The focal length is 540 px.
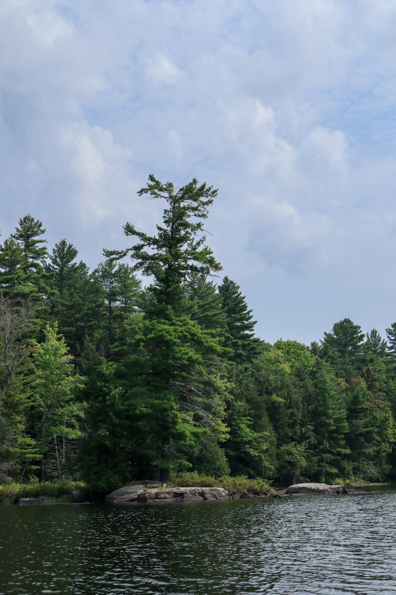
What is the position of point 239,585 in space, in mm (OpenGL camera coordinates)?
(1112, -7650, -14320)

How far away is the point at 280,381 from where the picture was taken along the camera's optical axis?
245 ft

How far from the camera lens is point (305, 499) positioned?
4897 cm

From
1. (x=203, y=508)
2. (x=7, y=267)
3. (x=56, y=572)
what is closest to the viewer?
(x=56, y=572)

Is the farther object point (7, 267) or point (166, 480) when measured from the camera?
point (7, 267)

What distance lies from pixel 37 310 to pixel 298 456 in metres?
37.4

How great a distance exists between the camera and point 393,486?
74812mm

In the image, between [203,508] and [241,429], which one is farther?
[241,429]

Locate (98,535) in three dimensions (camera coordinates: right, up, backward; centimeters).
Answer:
(-435, -1040, -2352)

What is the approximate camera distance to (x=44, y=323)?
68.2 metres

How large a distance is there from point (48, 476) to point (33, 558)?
42.7 metres

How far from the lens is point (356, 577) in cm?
1476

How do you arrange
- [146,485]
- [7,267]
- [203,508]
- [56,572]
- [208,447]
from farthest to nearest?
[7,267] → [208,447] → [146,485] → [203,508] → [56,572]

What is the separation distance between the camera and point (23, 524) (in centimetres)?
2773

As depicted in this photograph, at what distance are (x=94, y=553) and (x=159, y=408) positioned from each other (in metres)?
24.3

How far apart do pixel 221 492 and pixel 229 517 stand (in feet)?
56.2

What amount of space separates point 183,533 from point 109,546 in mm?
4152

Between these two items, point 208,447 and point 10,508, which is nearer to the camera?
point 10,508

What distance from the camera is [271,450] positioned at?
64.6 m

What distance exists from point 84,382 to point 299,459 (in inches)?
1262

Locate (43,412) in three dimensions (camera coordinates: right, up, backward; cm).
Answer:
(-1625, -1212, -5666)

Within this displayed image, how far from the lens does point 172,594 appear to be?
13.4 metres

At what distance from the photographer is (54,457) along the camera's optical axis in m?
60.6
